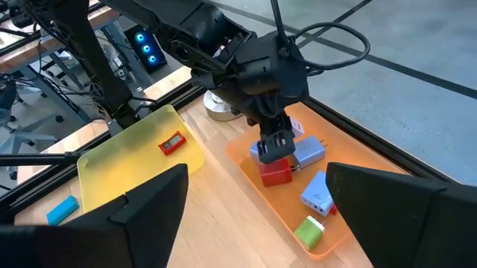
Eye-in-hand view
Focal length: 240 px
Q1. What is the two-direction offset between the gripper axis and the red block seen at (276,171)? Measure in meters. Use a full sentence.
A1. The sideways and vertical offset from the gripper's axis to the red block seen at (276,171) is 0.059 m right and 0.163 m down.

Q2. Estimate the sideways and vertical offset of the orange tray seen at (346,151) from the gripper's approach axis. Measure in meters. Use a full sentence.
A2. In the tool frame, pointing the fingers straight at the orange tray seen at (346,151) calls for a shift of 0.196 m right and 0.138 m down.

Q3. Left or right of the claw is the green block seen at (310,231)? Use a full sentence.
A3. With respect to the fingers, the green block seen at (310,231) is located on the right.

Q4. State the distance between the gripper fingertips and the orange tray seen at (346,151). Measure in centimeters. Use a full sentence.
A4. The gap between the jaw tips and the orange tray seen at (346,151) is about 39.9 cm.

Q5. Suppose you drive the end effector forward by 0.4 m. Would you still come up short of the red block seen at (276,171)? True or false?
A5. false

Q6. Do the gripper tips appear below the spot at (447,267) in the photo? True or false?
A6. False.

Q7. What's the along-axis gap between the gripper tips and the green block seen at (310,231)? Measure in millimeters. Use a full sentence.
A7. The along-axis distance from the fingertips to the green block seen at (310,231) works out to 196 mm.

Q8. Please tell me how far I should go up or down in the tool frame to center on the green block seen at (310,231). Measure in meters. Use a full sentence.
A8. In the tool frame, the vertical correction needed to align with the green block seen at (310,231) is 0.214 m down.

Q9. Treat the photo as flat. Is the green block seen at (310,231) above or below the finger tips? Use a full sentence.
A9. In the photo, the green block seen at (310,231) is below the finger tips.

